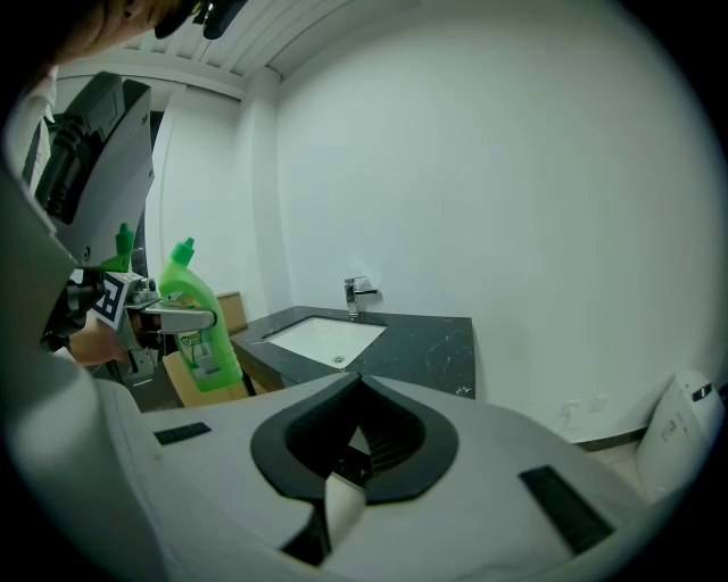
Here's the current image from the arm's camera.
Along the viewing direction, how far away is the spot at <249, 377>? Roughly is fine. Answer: 73 centimetres.
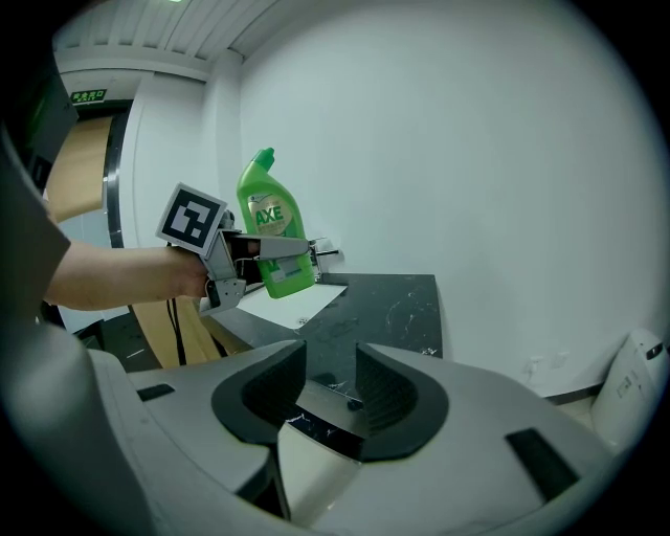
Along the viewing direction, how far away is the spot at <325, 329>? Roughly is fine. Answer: 33 centimetres.
